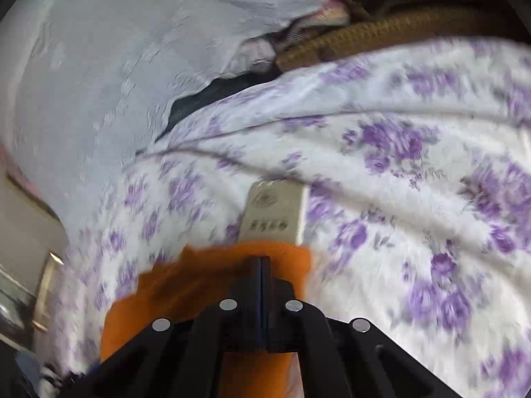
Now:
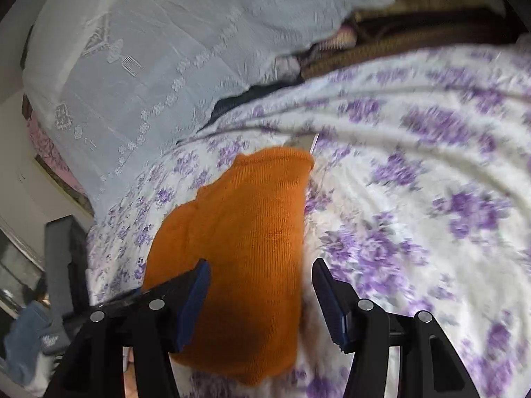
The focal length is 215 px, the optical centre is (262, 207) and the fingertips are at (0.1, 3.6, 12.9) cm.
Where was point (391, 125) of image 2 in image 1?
[441, 191]
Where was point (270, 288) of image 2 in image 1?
out of view
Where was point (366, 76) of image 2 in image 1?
[388, 77]
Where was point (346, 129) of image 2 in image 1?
[359, 192]
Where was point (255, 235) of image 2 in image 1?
out of view
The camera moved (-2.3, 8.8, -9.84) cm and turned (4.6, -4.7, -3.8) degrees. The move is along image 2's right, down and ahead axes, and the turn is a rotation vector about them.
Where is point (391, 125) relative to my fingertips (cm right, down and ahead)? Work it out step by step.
Match in image 1: (441, 191)
Lens distortion: too large to triangulate
Estimated depth ~ 17.7 cm
Right of the camera ~ 13.0 cm
Down from the camera ~ -8.3 cm
Offset = (right, down, depth) - fingertips = (13.0, -8.3, 17.7) - (0.1, 3.6, 12.9) = (12.9, -11.9, 4.8) cm
Between the fingers? no
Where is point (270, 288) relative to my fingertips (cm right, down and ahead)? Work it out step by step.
Match in image 1: out of view, so can't triangulate
Estimated depth ~ 12.1 cm
Right of the camera ~ 0.5 cm
Down from the camera ~ 4.8 cm
Offset = (right, down, depth) - fingertips = (0.5, 4.8, 12.1) - (0.1, 3.6, 12.9) = (0.4, 1.2, -0.8) cm
Between the fingers? yes
